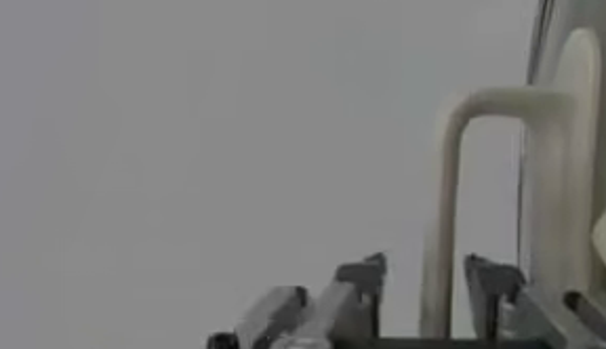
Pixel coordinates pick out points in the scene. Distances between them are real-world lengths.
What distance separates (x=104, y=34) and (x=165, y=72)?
0.176 ft

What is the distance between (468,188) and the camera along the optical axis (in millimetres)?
538

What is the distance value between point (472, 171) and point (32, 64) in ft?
1.132

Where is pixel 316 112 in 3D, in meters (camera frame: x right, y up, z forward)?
(0.012, 0.048, 0.537)

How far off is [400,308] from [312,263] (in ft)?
0.252

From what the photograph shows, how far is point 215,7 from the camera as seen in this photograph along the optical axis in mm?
535

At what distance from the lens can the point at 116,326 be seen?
1.844 ft

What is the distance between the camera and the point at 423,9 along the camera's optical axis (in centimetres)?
52.1

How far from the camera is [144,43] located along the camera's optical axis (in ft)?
1.779

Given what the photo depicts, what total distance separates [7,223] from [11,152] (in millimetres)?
54

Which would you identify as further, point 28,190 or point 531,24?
point 28,190

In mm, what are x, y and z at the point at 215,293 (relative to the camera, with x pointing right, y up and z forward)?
(-64, -89, 554)

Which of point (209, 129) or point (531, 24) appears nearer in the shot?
point (531, 24)

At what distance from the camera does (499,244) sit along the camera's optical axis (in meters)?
0.538

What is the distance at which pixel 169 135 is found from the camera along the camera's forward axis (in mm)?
549

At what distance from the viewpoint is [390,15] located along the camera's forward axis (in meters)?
0.524

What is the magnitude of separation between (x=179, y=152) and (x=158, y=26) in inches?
3.84

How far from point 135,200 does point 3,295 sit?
12.0 centimetres

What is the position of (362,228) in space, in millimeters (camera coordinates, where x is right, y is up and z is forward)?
(48, -41, 540)

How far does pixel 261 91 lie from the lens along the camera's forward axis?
54.0 cm
